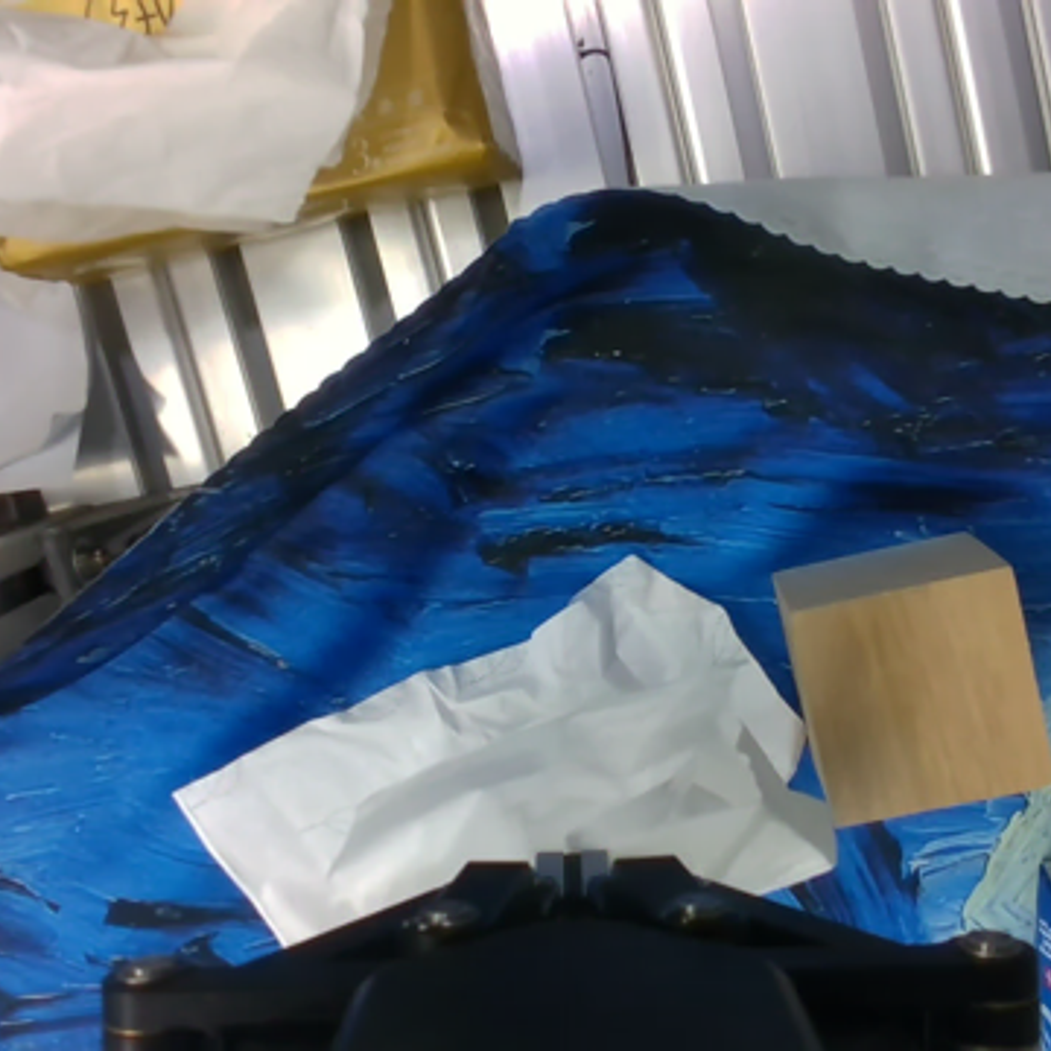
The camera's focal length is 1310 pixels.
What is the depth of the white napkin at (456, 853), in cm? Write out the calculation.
Actual size: about 17.3 cm
Endpoints: (283, 942), (771, 692)
Apparent size = sqrt((771 - 283)^2 + (942 - 692)^2) = 548 px
Depth = focal length * actual size / apparent size = 1310 * 17.3 / 548 = 41.4 cm
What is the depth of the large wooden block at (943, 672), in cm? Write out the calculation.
Actual size: about 5.9 cm
Endpoints: (803, 703), (1028, 654)
Apparent size = sqrt((1028 - 803)^2 + (703 - 654)^2) = 230 px
Depth = focal length * actual size / apparent size = 1310 * 5.9 / 230 = 33.6 cm
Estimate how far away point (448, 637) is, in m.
0.40
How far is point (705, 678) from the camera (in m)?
0.40
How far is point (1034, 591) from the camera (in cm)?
39.6
